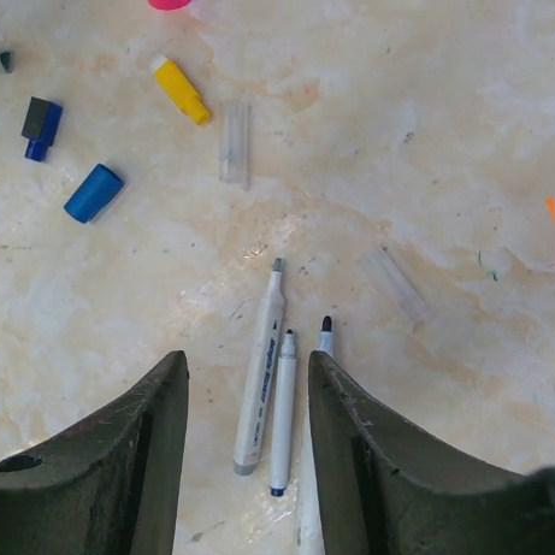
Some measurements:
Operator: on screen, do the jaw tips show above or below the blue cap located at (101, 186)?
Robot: below
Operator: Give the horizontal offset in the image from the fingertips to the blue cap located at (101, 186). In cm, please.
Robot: left 8.1 centimetres
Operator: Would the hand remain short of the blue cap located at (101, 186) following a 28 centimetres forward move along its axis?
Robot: no
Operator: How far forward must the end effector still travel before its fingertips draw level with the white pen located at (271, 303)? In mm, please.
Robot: approximately 84 millimetres
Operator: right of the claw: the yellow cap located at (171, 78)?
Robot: no
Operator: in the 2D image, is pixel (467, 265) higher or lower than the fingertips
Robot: higher
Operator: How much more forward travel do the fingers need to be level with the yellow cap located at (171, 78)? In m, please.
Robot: approximately 0.175 metres
